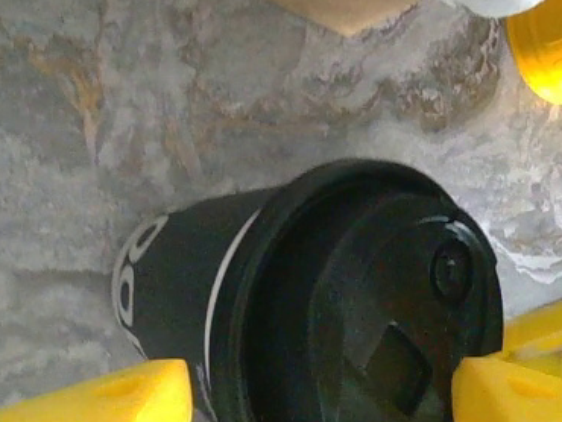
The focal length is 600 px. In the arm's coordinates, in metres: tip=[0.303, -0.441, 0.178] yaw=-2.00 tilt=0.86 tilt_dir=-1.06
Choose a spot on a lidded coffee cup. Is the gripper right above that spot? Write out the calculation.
Lidded coffee cup: pixel (328, 307)
Going straight down, the gripper lands at: (214, 368)
Gap right in the image: about 0.020 m
Gap up in the image: about 0.012 m
Image right, in the arm's axes = (cos(yaw), sin(yaw)) = (cos(-2.00), sin(-2.00)) = (-0.416, -0.909)
Image up, in the arm's axes = (-sin(yaw), cos(yaw)) = (0.909, -0.416)
Move = gap right * image right + gap up * image up = 0.020 * (-0.416, -0.909) + 0.012 * (0.909, -0.416) = (0.003, -0.023) m
Goal = tip + move = (0.303, -0.441) + (0.003, -0.023) = (0.306, -0.464) m
Length of the move = sqrt(0.003^2 + (-0.023)^2) = 0.023 m
Lined up (within 0.02 m)? 0.023 >= 0.02, so no
